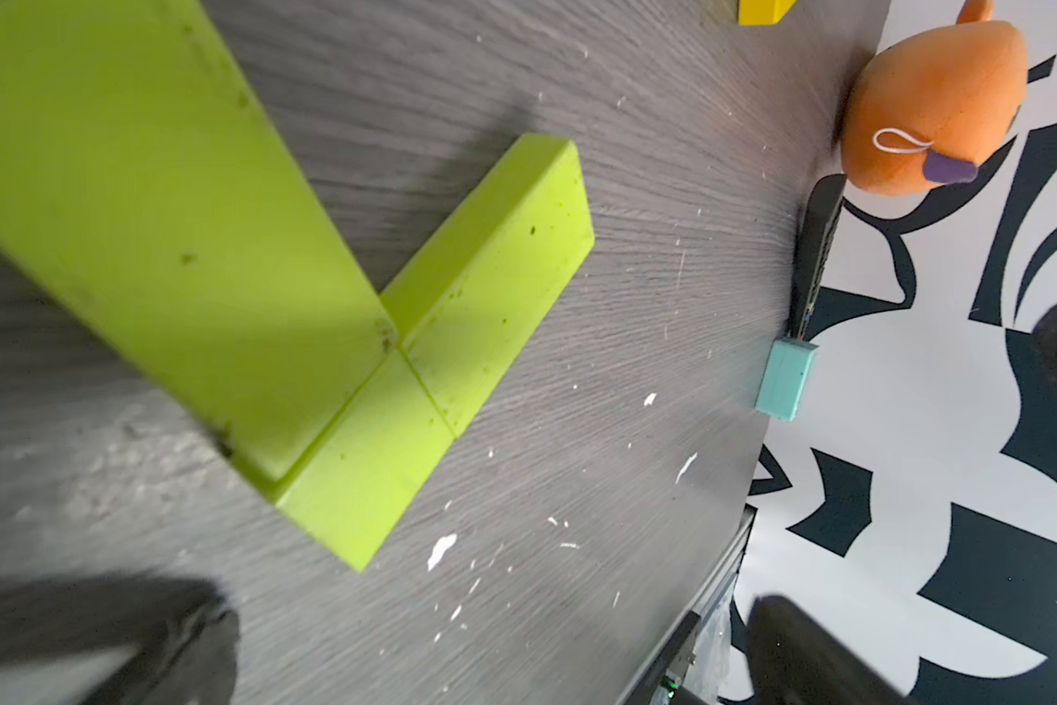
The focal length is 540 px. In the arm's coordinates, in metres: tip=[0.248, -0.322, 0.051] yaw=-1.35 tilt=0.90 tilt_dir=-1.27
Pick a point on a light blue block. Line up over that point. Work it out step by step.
Light blue block: at (789, 362)
Going straight down, the gripper lands at: (353, 534)
Error right in the image ≈ 0.431 m
Error up in the image ≈ -0.125 m, ignoring height (the point only appears above the landing spot because of the viewpoint)
Image right, in the arm's axes = (cos(yaw), sin(yaw)) = (cos(-1.35), sin(-1.35)) = (0.219, -0.976)
Image up, in the arm's axes = (-sin(yaw), cos(yaw)) = (0.976, 0.219)
Move = error right × image right + error up × image up = 0.431 × (0.219, -0.976) + (-0.125) × (0.976, 0.219) = (-0.028, -0.448) m
Target = tip + move = (0.248, -0.322) + (-0.028, -0.448) = (0.220, -0.770) m
Length of the move = √((-0.028)² + (-0.448)²) = 0.449 m
Already lined up (within 0.02 m)? 0.449 ≥ 0.02, so no
